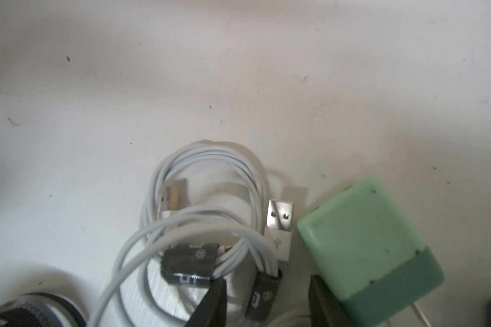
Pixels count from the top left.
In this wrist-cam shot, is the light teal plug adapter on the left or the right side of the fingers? The light teal plug adapter is positioned to the gripper's right.
